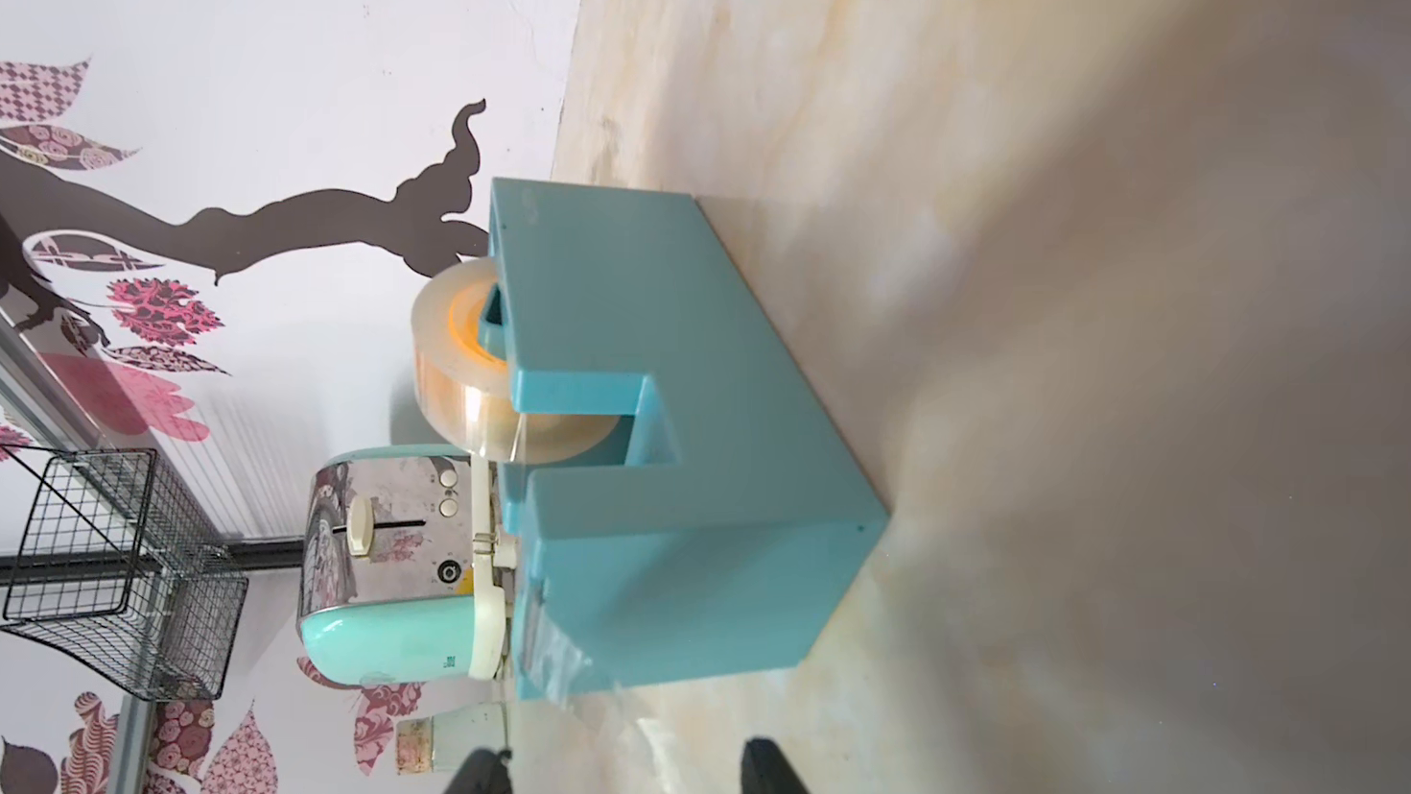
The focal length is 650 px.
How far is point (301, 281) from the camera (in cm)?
55.1
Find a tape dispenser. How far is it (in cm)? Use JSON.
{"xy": [670, 461], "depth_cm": 11.0}
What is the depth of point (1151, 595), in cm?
6.7
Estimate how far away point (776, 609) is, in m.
0.117
